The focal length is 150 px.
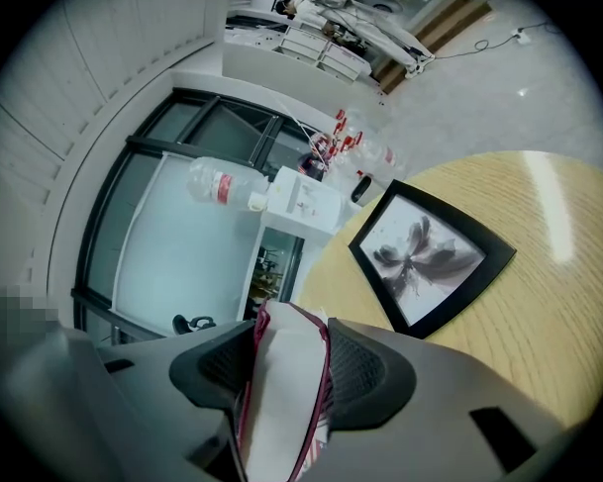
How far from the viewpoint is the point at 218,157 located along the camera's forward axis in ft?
3.859

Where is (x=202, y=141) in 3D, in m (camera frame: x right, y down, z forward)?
(-1.030, -1.071, 1.251)

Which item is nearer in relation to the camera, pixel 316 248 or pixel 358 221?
pixel 358 221

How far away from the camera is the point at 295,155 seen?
6.129 feet

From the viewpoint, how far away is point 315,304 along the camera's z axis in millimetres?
254

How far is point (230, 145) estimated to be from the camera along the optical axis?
4.701 ft

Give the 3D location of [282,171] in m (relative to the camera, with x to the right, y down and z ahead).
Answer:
(-0.104, -0.393, 0.809)

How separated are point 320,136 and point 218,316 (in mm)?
1997

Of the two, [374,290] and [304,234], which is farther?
[304,234]

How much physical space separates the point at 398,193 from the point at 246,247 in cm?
128.3

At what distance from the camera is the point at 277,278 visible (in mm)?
1452

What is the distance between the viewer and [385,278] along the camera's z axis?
14.5 cm

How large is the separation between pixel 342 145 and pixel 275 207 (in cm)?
72.7

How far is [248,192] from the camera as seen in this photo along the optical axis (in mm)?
754

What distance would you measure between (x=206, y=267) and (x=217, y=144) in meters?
1.310

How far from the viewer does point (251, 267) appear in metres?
1.269
